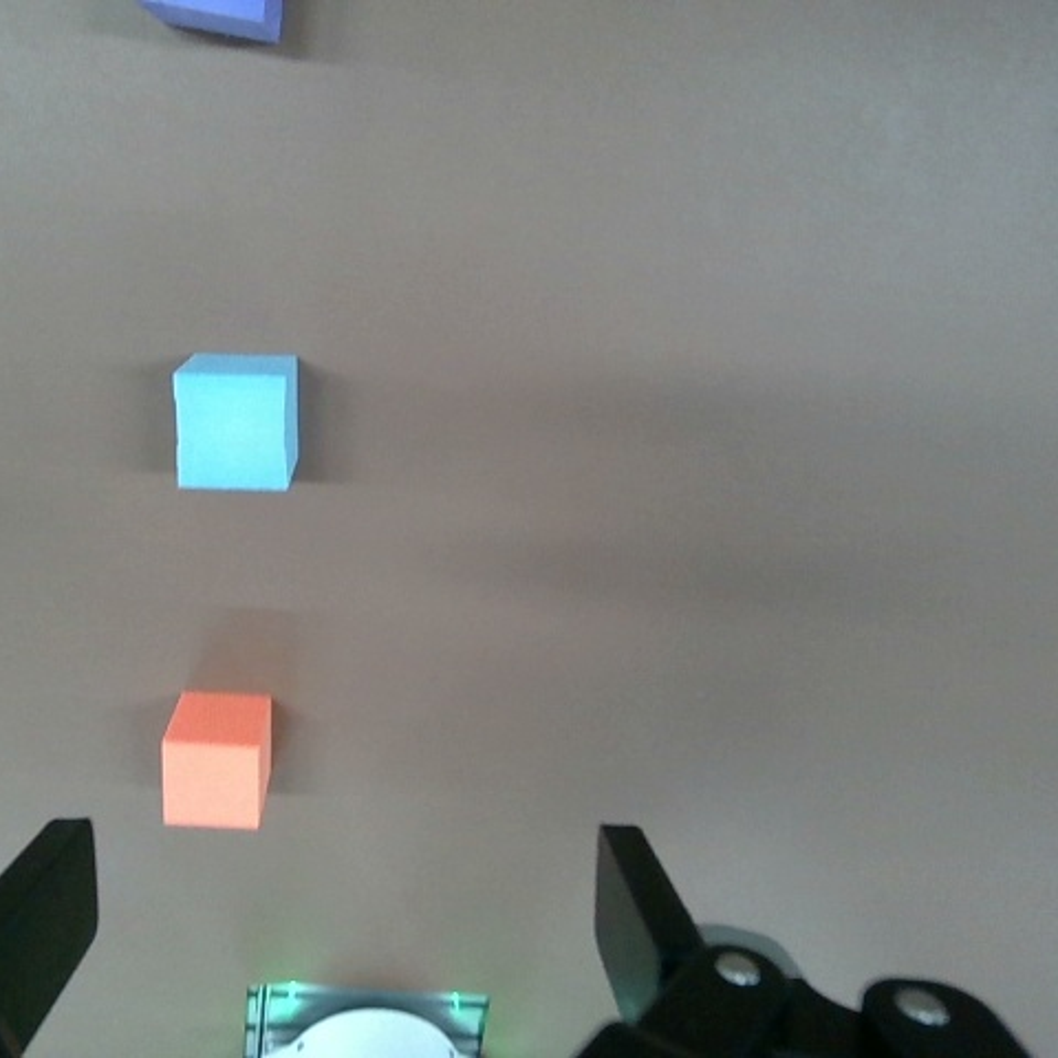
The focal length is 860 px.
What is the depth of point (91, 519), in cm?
52.9
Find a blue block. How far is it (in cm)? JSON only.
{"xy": [236, 422], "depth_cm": 44.7}
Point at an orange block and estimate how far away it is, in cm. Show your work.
Position in the image: (219, 757)
Edges: (214, 826), (219, 692)
Span in pixels = √((219 - 214)² + (826 - 692)²) = 134 px
Real span ≈ 8.6 cm
Depth = focal length × real span / span in pixels = 860 × 8.6 / 134 = 55.2 cm
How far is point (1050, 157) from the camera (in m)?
0.47
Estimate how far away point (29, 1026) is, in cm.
12.2
